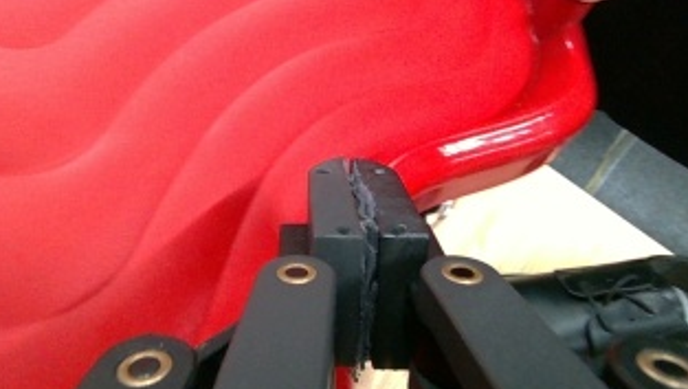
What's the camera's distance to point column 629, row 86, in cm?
Close to 134.9 centimetres.
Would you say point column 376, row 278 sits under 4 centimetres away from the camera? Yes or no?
No.
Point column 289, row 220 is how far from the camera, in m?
Close to 0.123 metres.
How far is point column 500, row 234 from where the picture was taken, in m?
0.525 metres or so.
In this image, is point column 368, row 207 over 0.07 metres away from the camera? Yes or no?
Yes.
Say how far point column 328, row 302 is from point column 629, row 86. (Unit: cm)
They're about 152.5 centimetres apart.
